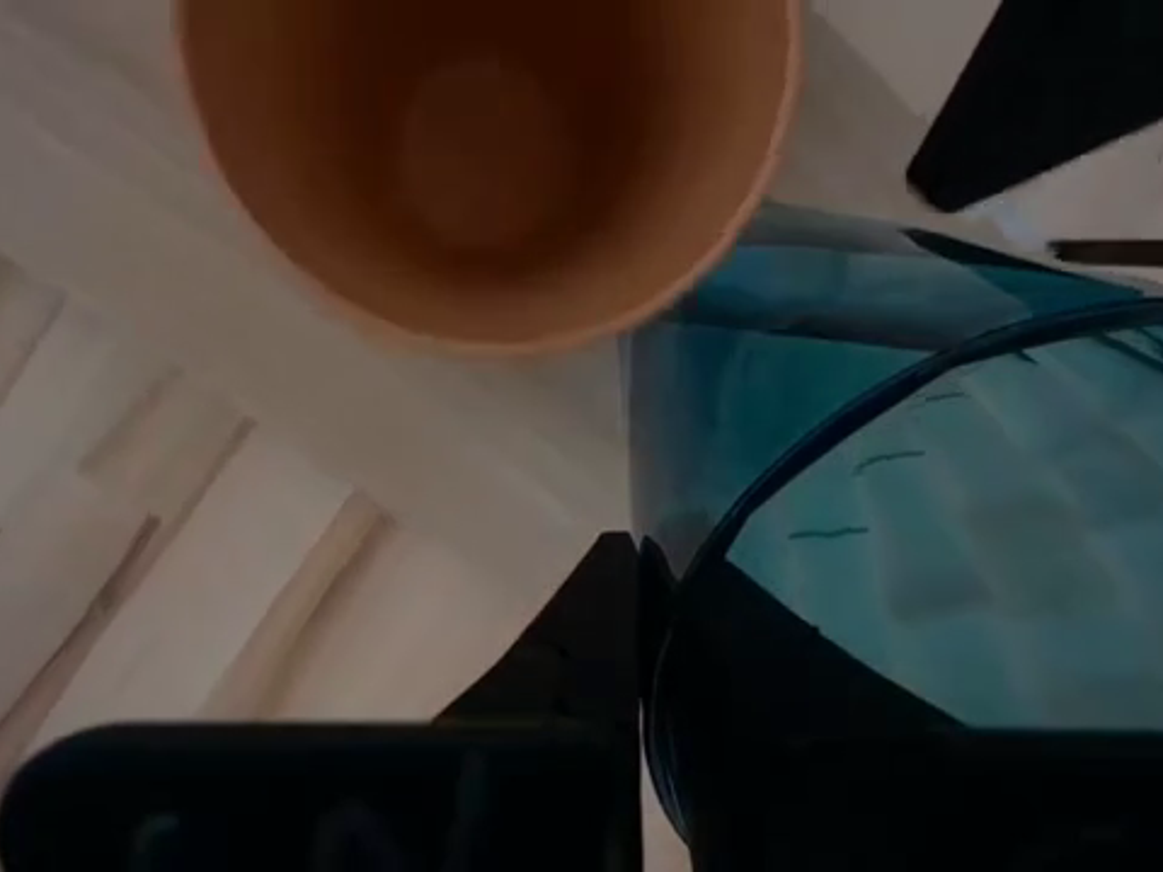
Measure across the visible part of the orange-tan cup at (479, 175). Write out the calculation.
Actual span ≈ 7.8 cm
Endpoints: (226, 175), (769, 175)
Span in pixels = 769 - 226 = 543 px
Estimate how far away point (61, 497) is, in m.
0.268
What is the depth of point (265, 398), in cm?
23.6
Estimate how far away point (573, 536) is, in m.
0.261
